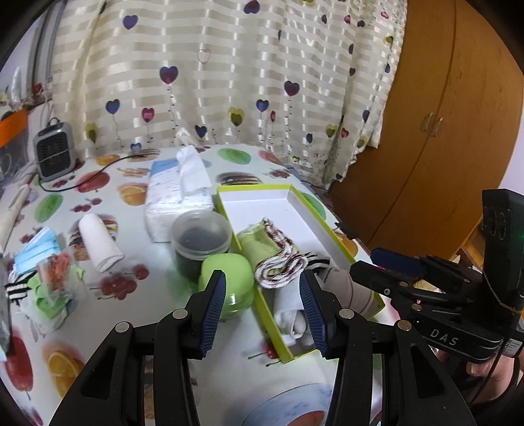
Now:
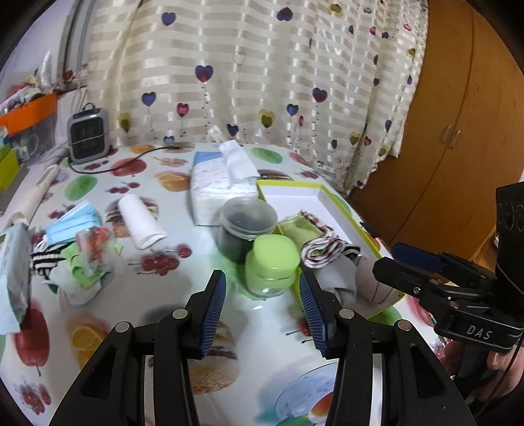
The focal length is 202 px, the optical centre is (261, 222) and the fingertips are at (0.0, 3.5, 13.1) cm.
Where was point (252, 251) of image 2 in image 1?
[201, 274]
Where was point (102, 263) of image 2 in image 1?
[65, 290]
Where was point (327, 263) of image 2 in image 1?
[289, 281]
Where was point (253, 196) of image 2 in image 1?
[207, 208]
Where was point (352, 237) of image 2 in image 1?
[324, 242]
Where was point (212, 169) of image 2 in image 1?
[165, 181]
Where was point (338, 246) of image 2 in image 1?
[300, 263]
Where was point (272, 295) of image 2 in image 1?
[231, 318]
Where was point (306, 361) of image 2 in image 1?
[270, 386]
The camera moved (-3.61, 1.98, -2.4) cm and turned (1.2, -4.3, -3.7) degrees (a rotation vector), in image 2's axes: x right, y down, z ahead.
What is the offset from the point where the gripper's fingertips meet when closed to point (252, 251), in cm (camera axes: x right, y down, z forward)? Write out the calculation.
Same point in image 1: (201, 274)
Lens distortion: too large to triangulate
Estimated depth ~ 20.4 cm
Right of the camera = (x - centre x) * depth / focal length = (252 - 261) * 20.4 / 202 = -0.9 cm
Down from the camera = (y - centre y) * depth / focal length = (251 - 222) * 20.4 / 202 = 2.9 cm
From the fingertips = (right, down, depth) - fingertips = (-0.9, 2.9, 20.4) - (0.0, 3.5, 13.1) = (-0.9, -0.6, 7.3) cm
Between the fingers? no
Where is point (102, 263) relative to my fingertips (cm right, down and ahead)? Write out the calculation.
Same point in image 1: (65, 290)
Lens distortion: too large to triangulate
Estimated depth ~ 17.1 cm
Right of the camera ~ -17.7 cm
Down from the camera ~ 4.6 cm
From the fingertips = (right, down, depth) - fingertips = (-17.7, 4.6, 17.1) - (0.0, 3.5, 13.1) = (-17.7, 1.1, 4.0) cm
Between the fingers? no
